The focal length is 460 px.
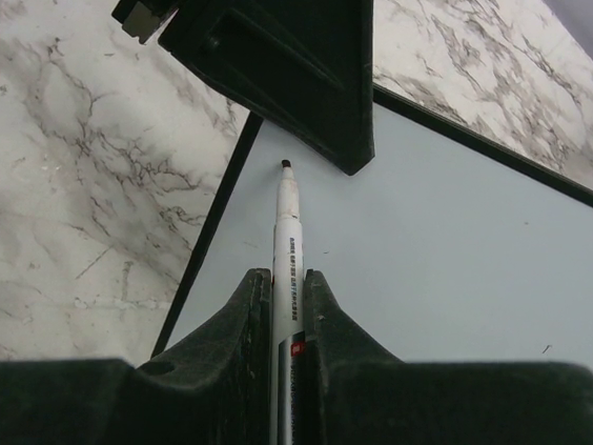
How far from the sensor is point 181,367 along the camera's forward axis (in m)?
0.07

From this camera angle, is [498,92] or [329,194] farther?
[498,92]

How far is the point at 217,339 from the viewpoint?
0.09 m

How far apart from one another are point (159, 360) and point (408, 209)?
0.473 ft

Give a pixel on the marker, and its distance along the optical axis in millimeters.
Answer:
[287,220], 155 millimeters

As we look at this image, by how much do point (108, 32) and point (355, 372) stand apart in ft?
1.25

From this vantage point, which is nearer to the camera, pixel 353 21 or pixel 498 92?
pixel 353 21

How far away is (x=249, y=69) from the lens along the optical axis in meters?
0.15

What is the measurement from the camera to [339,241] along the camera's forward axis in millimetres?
211

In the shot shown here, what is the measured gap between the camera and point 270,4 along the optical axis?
0.14m

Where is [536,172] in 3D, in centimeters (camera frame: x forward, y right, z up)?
(18.1, 9.7, 2.0)

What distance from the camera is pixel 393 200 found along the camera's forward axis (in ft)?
0.64

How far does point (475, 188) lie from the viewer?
0.621ft

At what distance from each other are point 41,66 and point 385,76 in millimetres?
284

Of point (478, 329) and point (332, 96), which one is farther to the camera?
point (478, 329)

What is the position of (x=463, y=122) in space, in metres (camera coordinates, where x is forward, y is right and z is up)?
(0.440, 0.163, 0.098)

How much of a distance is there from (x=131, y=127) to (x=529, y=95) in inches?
15.98

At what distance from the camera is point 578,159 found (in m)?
0.48
